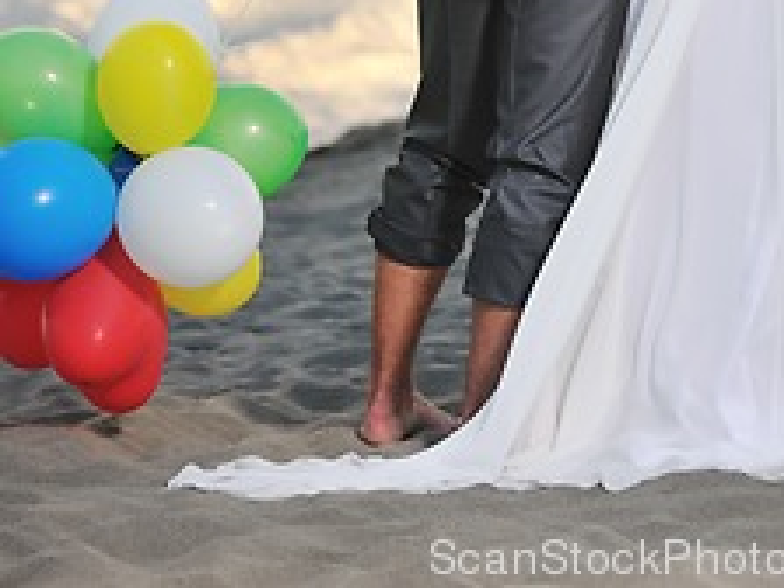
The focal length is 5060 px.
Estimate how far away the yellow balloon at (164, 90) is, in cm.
785.5
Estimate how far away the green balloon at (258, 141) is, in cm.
813.3
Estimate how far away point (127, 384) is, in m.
8.03
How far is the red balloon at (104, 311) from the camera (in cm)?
782.8
